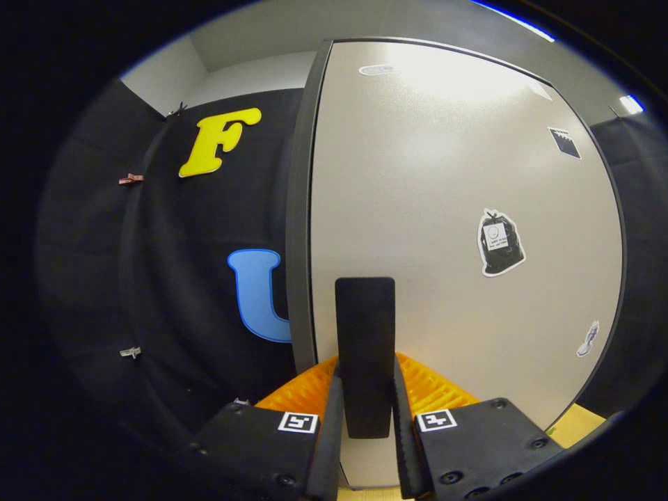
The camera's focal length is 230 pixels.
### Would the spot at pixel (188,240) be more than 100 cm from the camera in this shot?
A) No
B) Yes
A) No

